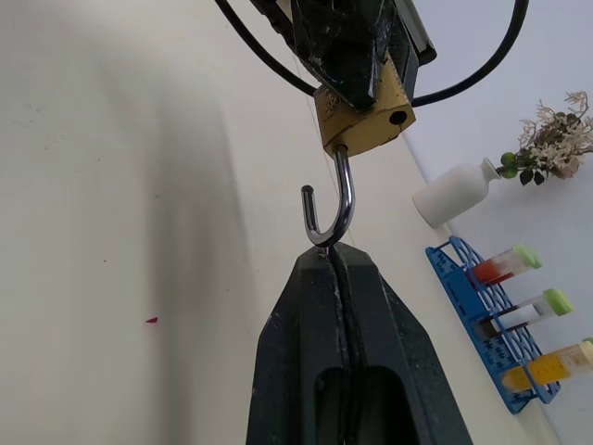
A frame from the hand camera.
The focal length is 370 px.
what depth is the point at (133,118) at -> 0.257 m.
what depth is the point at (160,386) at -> 0.172 m.
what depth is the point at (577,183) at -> 0.600 m.
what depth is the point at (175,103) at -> 0.298 m.
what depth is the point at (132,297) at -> 0.186 m.
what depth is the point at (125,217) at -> 0.210 m.
